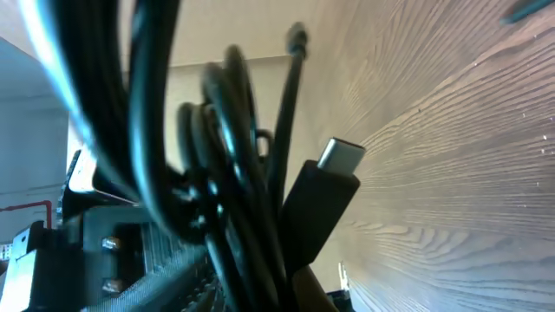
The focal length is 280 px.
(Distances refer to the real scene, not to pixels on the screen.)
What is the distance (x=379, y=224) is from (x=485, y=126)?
32.3 centimetres

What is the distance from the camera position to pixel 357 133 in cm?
56.9

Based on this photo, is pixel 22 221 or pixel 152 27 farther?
pixel 22 221

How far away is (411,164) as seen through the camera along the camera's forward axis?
1.299 feet

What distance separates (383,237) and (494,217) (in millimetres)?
277

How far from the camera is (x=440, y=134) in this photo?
1.069 feet

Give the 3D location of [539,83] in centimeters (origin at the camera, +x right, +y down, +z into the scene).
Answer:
(19.7, -5.3, 20.7)

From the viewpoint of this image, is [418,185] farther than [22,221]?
No

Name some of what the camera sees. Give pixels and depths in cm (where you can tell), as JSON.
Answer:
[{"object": "flat black plug", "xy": [325, 187], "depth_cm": 9.8}, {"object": "cables", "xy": [234, 173]}]

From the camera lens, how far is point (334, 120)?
71.1 cm

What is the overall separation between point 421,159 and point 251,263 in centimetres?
36.0

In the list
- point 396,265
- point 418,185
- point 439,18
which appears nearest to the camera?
point 439,18

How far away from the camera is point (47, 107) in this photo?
309.1 centimetres

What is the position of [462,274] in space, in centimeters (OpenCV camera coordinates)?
(21.9, 14.0, 32.5)

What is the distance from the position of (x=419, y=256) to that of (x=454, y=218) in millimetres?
117

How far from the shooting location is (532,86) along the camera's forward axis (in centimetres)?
21.2

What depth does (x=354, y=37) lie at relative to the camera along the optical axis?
1.685 ft

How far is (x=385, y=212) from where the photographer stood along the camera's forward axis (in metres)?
0.51
